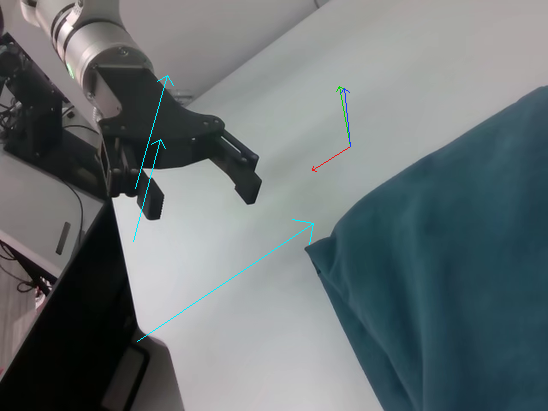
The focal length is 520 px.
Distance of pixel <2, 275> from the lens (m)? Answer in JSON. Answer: {"estimate_m": 2.034}
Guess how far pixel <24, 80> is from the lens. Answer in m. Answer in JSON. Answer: {"estimate_m": 1.357}
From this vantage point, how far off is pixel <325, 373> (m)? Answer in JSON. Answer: {"estimate_m": 0.354}
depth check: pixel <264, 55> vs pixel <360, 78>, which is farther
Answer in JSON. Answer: {"estimate": "pixel <264, 55>"}
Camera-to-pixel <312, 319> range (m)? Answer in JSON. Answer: {"estimate_m": 0.394}
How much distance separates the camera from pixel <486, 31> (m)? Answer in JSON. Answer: {"estimate_m": 0.537}
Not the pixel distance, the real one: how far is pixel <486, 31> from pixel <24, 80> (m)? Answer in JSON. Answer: {"estimate_m": 1.207}
